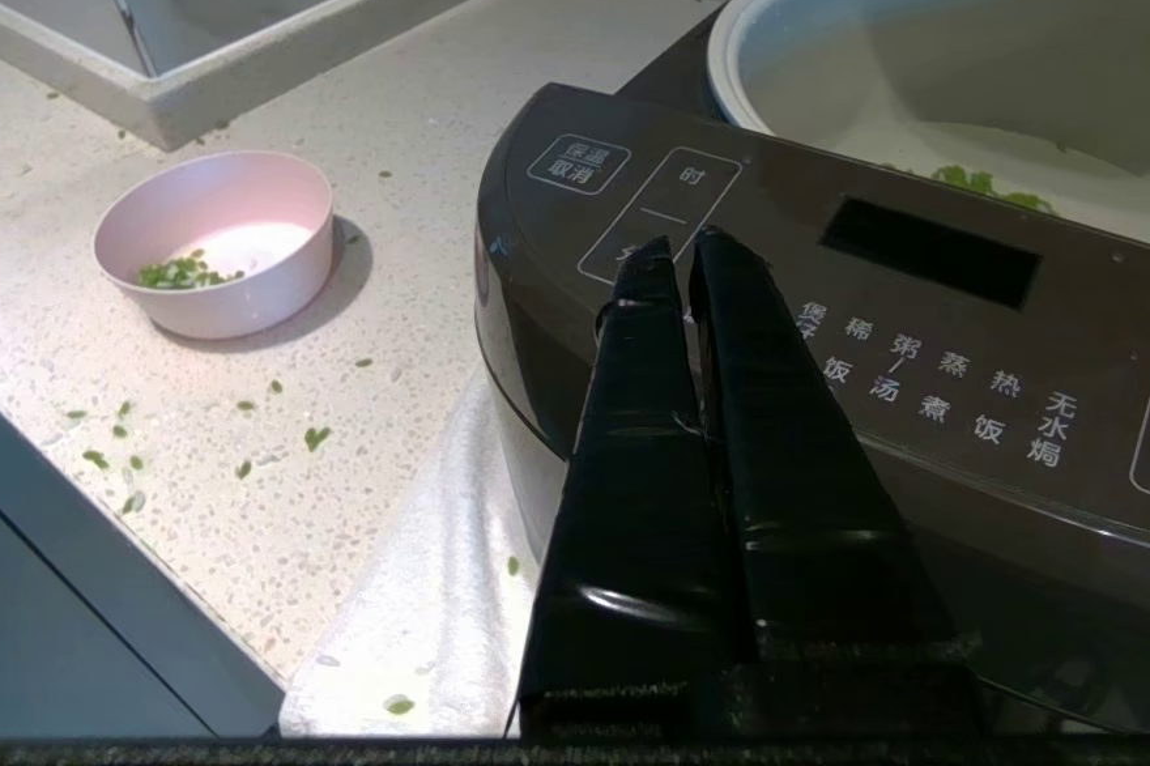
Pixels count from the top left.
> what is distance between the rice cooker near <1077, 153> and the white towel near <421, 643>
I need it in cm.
36.6 centimeters
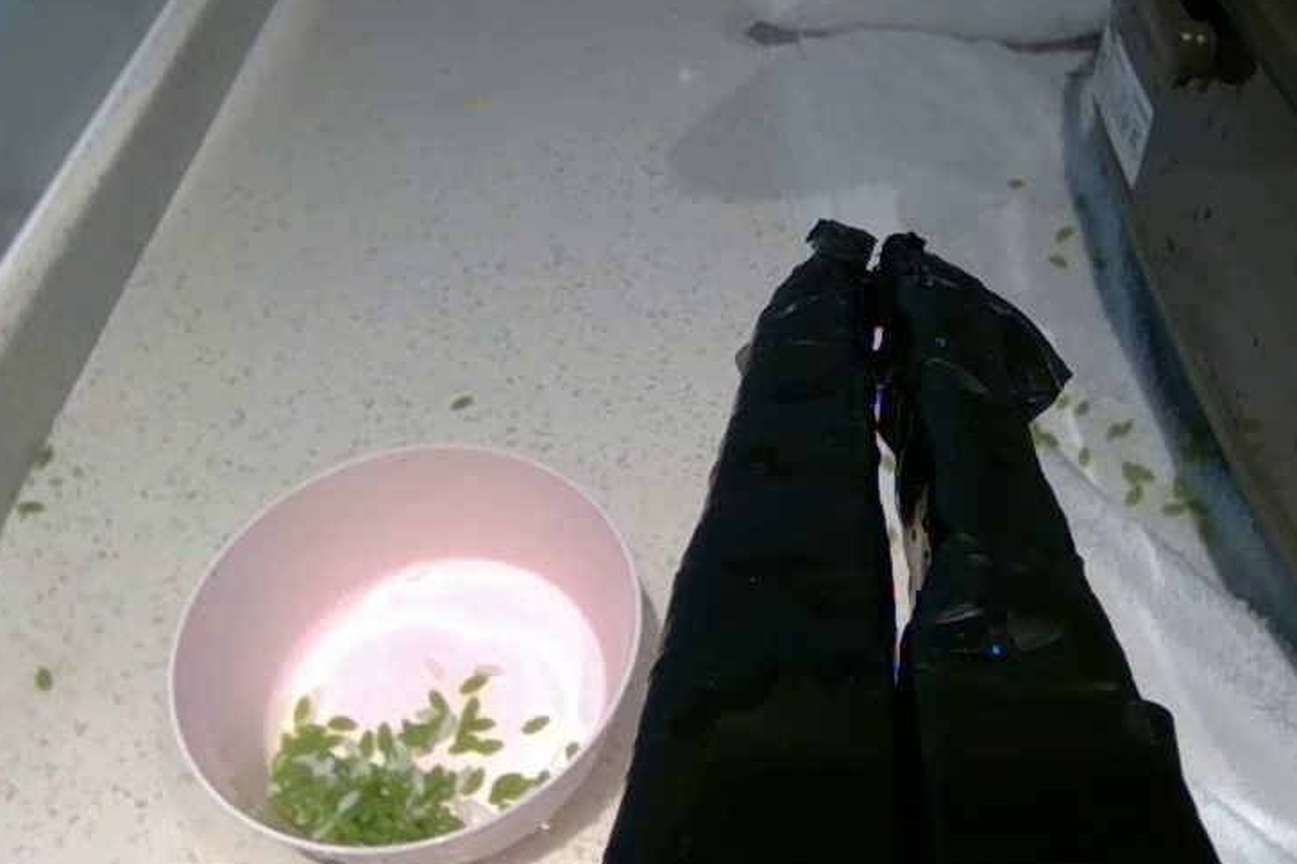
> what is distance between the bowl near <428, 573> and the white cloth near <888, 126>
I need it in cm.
28.5 centimeters
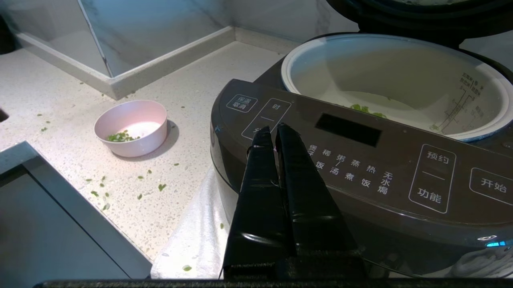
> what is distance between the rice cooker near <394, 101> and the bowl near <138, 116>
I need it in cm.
45.2 centimeters
